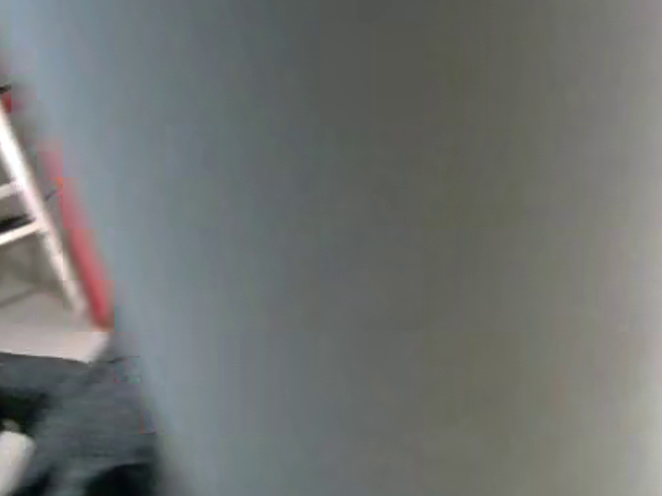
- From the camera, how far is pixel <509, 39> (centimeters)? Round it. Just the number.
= 4
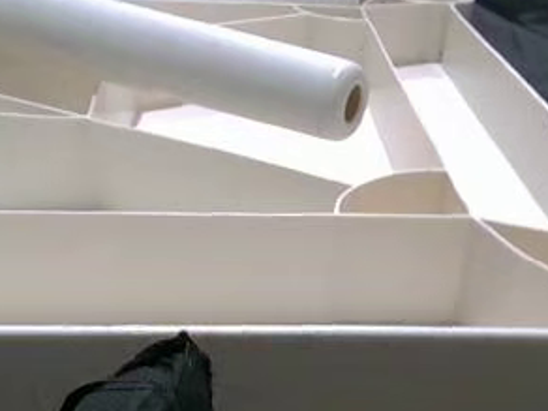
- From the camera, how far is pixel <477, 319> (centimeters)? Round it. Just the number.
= 20
